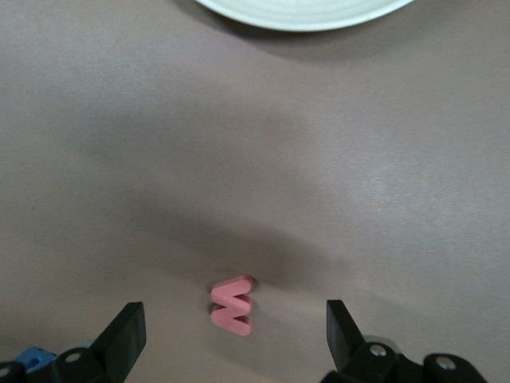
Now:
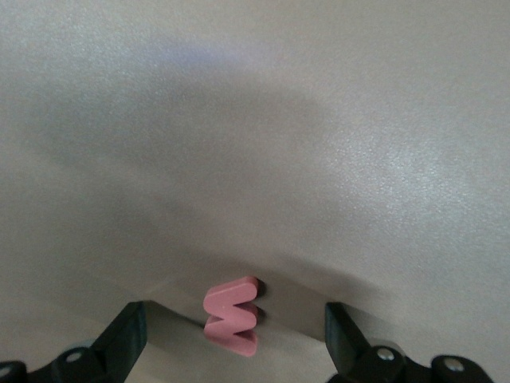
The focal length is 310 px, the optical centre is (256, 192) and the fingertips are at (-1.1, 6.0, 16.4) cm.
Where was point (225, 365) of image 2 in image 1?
[225, 342]
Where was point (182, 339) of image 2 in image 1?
[193, 322]
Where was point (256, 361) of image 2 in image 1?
[250, 338]
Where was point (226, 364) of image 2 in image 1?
[226, 341]
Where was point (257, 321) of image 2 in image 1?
[251, 308]
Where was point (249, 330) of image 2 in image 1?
[244, 316]
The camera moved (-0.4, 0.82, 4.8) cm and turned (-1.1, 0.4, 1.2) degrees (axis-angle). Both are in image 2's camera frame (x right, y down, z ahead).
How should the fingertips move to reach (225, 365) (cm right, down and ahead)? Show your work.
Match in image 1: (225, 342)
Lens distortion: small
Without the rotation = (225, 342) rotated by (1.1, -0.4, -1.2) degrees = (226, 335)
Shift in y = 335 - 365 = -30 px
Pixels from centre = 335 - 192 = 143 px
Depth = (focal length · move down - pixels from centre · move ahead) / shift = (310 · 0.82 - 143 · 4.8) / (-30) = (254.2 - 686.4) / (-30) = -432.2 / (-30) = 14.4 cm
Right of the camera = (x - centre x) · depth / focal length = (225 - 256) · 14.4 / 310 = -1.4 cm
Down from the camera = (y - centre y) · depth / focal length = (365 - 192) · 14.4 / 310 = 8.0 cm
Offset = (right, down, depth) - fingertips = (-1.4, 8.0, 14.4) - (-1.1, 6.0, 16.4) = (-0.3, 2.0, -2.0) cm
Would closing now pinch that exact spot? no
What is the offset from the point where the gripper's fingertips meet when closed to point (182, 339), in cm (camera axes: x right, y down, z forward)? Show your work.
Match in image 1: (193, 322)
Lens distortion: small
Without the rotation = (193, 322) rotated by (1.1, -0.4, -1.2) degrees = (194, 317)
Shift in y = 317 - 339 = -22 px
Pixels from centre = 317 - 192 = 125 px
Depth = (focal length · move down - pixels from centre · move ahead) / shift = (310 · 0.82 - 125 · 4.8) / (-22) = (254.2 - 600) / (-22) = -345.8 / (-22) = 15.7 cm
Right of the camera = (x - centre x) · depth / focal length = (182 - 256) · 15.7 / 310 = -3.7 cm
Down from the camera = (y - centre y) · depth / focal length = (339 - 192) · 15.7 / 310 = 7.4 cm
Offset = (right, down, depth) - fingertips = (-3.7, 7.4, 15.7) - (-1.1, 6.0, 16.4) = (-2.6, 1.4, -0.7) cm
Would closing now pinch that exact spot? maybe
